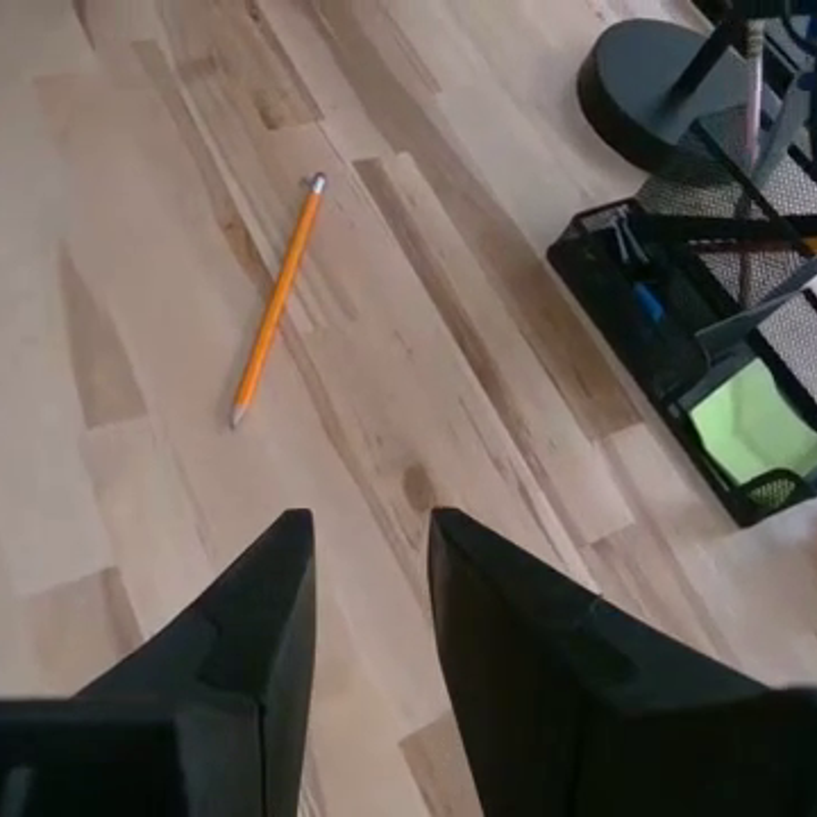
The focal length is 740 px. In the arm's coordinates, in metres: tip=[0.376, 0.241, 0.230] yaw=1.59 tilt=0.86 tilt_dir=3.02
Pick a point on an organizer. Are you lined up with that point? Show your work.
Organizer: at (702, 307)
Spot straight below the gripper: (245, 709)
Error right in the image ≈ 0.265 m
Error up in the image ≈ 0.229 m
Image right, in the arm's axes = (cos(yaw), sin(yaw)) = (cos(1.59), sin(1.59)) = (-0.019, 1.000)
Image up, in the arm's axes = (-sin(yaw), cos(yaw)) = (-1.000, -0.019)
Move = error right · image right + error up · image up = 0.265 · (-0.019, 1.000) + 0.229 · (-1.000, -0.019) = (-0.234, 0.261) m
Goal = tip + move = (0.376, 0.241) + (-0.234, 0.261) = (0.142, 0.502) m
Distance to move = √((-0.234)² + 0.261²) = 0.351 m
Lined up (within 0.02 m)? 0.351 ≥ 0.02, so no
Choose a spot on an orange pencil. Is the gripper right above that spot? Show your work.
Orange pencil: at (321, 180)
Spot straight below the gripper: (245, 709)
Error right in the image ≈ 0.034 m
Error up in the image ≈ 0.310 m
Image right, in the arm's axes = (cos(yaw), sin(yaw)) = (cos(1.59), sin(1.59)) = (-0.019, 1.000)
Image up, in the arm's axes = (-sin(yaw), cos(yaw)) = (-1.000, -0.019)
Move = error right · image right + error up · image up = 0.034 · (-0.019, 1.000) + 0.310 · (-1.000, -0.019) = (-0.311, 0.028) m
Goal = tip + move = (0.376, 0.241) + (-0.311, 0.028) = (0.065, 0.269) m
Distance to move = √((-0.311)² + 0.028²) = 0.312 m
Lined up (within 0.02 m)? 0.312 ≥ 0.02, so no
